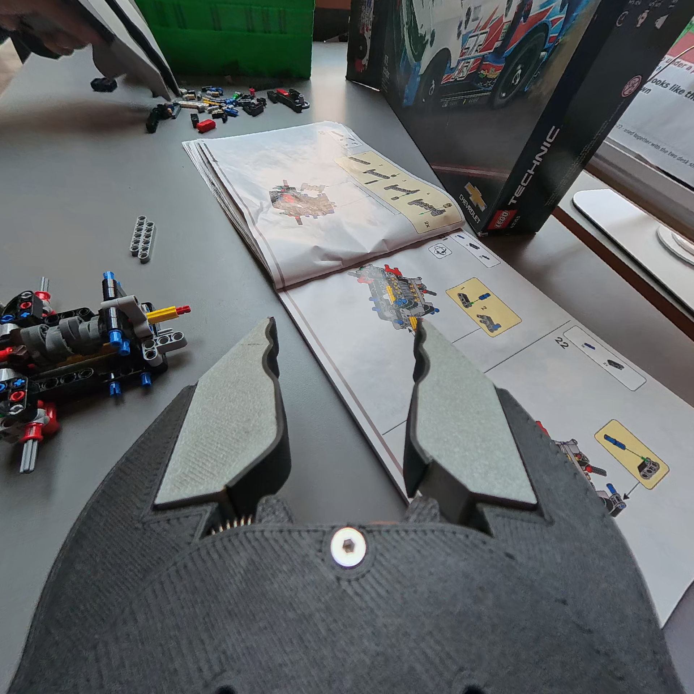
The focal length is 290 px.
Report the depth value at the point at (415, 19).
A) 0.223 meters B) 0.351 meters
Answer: B
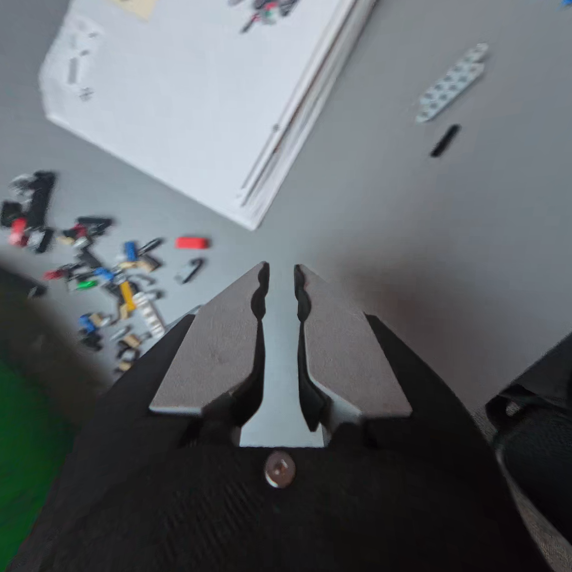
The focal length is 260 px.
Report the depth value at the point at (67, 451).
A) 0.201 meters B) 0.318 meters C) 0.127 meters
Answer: A
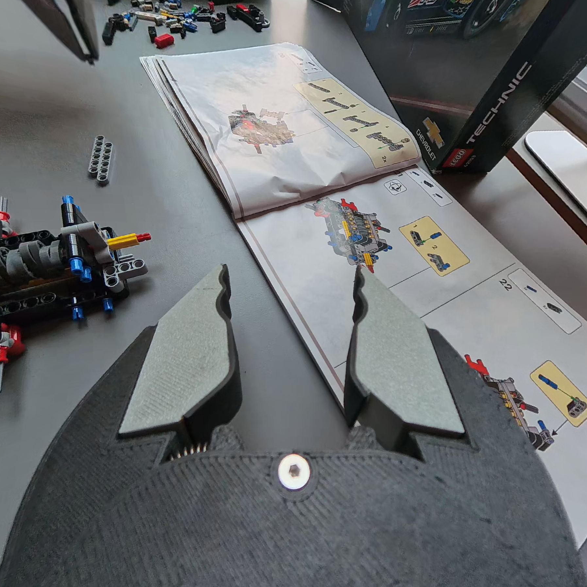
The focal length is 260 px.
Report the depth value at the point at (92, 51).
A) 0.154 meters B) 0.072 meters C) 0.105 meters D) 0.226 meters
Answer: D
